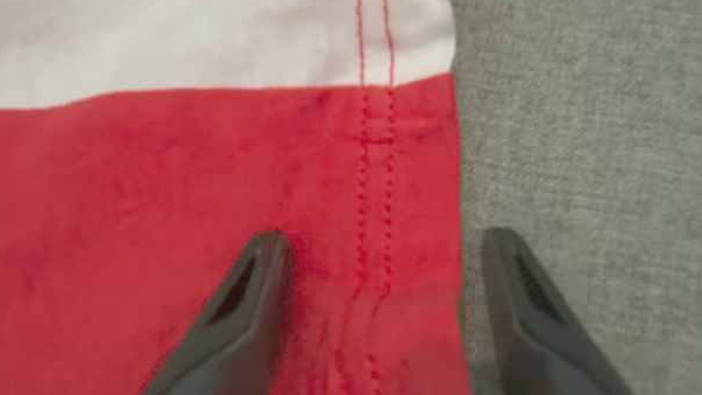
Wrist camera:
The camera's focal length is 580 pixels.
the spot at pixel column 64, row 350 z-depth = 100 millimeters.
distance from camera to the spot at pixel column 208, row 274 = 102 millimeters.
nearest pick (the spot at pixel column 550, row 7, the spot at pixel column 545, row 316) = The spot at pixel column 545, row 316.
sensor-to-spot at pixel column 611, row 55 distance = 108 millimeters.
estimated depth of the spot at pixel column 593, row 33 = 110 millimeters.
